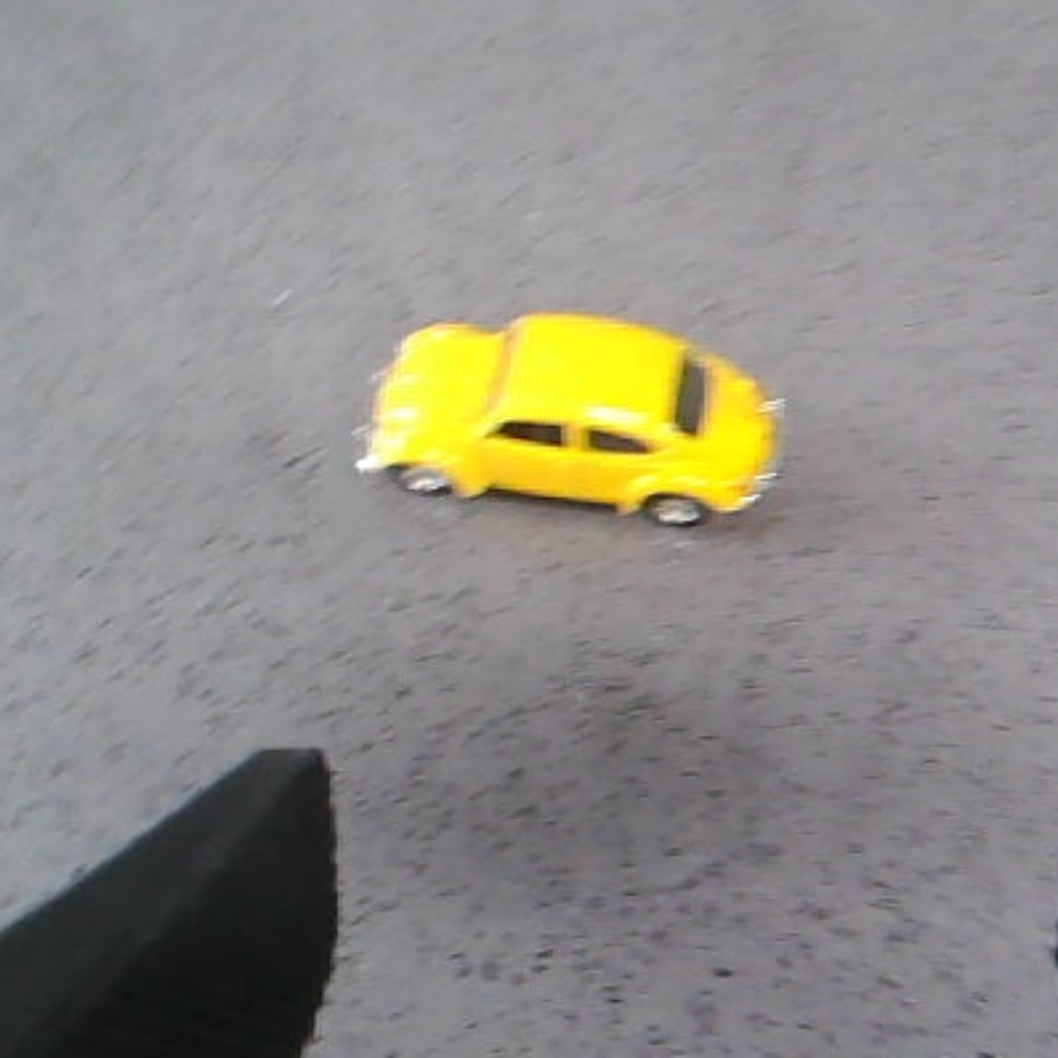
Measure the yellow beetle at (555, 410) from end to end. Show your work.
Physical size ≈ 10.8 cm
Opposite edges: (379, 388), (780, 439)
Size in the image = √((780 − 379)² + (439 − 388)²) = 404 px
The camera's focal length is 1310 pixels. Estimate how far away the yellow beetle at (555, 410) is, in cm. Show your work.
Distance from the camera = focal length × physical size ÷ size in the image = 1310 × 10.8 ÷ 404 = 35.0 cm
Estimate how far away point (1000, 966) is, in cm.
29.0
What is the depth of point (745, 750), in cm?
31.7
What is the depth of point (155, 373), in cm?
37.9
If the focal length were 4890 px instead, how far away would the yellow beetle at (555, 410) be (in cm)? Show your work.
Distance from the camera = focal length × physical size ÷ size in the image = 4890 × 10.8 ÷ 404 = 130.7 cm
